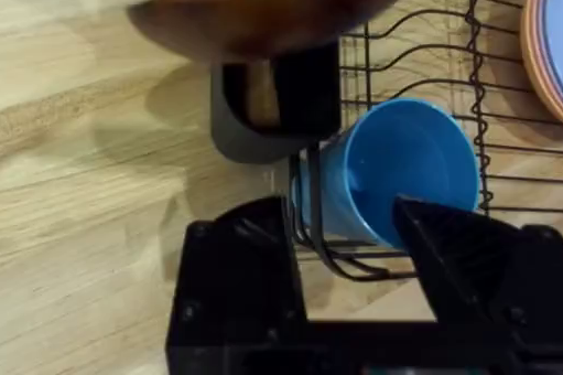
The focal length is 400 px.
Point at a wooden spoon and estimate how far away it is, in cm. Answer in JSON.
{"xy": [227, 18], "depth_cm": 6.2}
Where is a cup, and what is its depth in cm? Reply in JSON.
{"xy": [403, 154], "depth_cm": 24.4}
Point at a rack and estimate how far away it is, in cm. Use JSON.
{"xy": [353, 258], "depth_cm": 30.9}
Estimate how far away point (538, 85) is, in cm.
34.0
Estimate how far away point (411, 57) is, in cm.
35.7
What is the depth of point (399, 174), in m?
0.253
